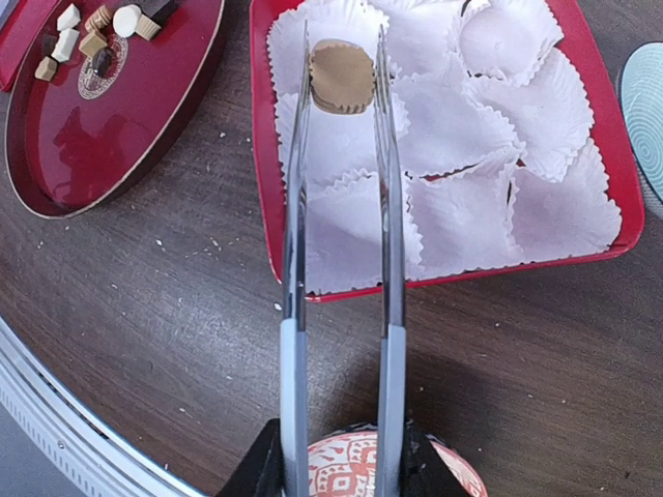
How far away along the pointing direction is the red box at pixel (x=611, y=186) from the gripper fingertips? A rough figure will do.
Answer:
9cm ahead.
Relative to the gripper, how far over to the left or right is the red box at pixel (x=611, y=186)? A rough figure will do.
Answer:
Roughly 15cm right.
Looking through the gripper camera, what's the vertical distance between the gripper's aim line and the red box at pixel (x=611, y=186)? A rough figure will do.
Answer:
Nudge it 6cm up.
